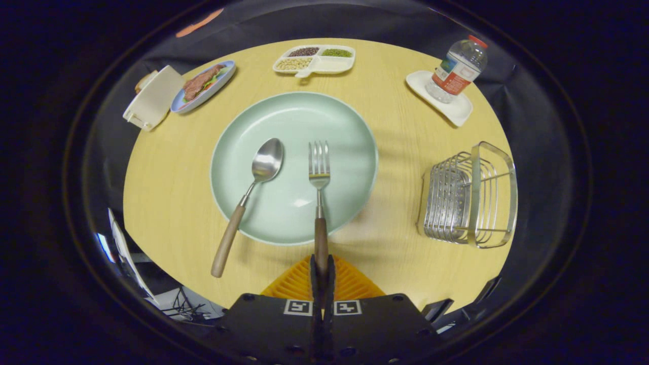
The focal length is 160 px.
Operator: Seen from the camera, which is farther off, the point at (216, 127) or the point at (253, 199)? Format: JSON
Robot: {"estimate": "point at (216, 127)"}
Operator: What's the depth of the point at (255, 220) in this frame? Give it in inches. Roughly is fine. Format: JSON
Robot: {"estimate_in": 7}
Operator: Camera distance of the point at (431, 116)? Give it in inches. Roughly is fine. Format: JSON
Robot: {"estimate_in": 8}
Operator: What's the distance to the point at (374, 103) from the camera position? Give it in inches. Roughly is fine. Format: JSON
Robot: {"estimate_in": 8}
